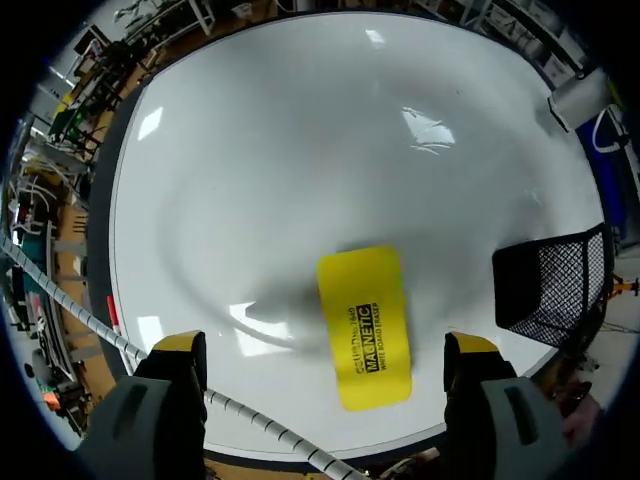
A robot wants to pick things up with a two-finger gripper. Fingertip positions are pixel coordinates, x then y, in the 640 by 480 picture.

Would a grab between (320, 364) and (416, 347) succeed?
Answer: Yes

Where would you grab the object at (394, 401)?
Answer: [[315, 339], [414, 318]]

